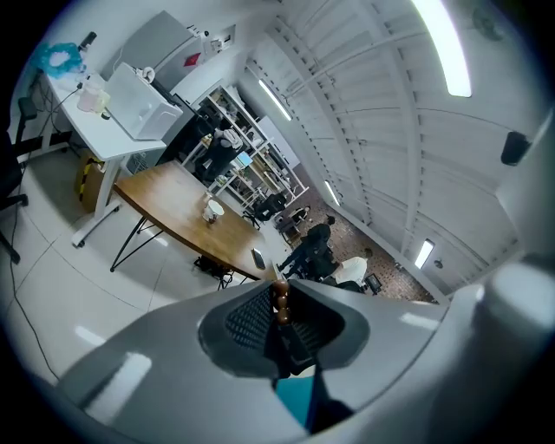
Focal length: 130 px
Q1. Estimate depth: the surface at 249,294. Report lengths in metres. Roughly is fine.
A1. 0.08 metres

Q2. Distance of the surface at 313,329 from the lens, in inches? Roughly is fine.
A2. 3 inches

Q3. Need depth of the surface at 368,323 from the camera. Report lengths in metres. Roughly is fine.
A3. 0.05 metres

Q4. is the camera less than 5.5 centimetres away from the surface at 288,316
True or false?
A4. false

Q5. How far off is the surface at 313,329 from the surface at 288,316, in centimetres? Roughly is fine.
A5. 3 centimetres

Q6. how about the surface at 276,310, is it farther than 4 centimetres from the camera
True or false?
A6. true

